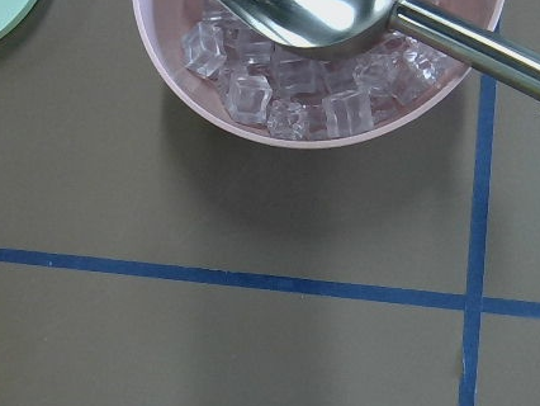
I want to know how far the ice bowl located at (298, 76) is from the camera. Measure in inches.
14.0 inches
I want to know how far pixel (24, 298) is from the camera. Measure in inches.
16.4 inches
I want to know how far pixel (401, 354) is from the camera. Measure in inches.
15.1 inches
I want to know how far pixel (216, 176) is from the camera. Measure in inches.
16.0 inches
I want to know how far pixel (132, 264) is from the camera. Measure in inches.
16.1 inches
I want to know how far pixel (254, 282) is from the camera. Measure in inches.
15.7 inches
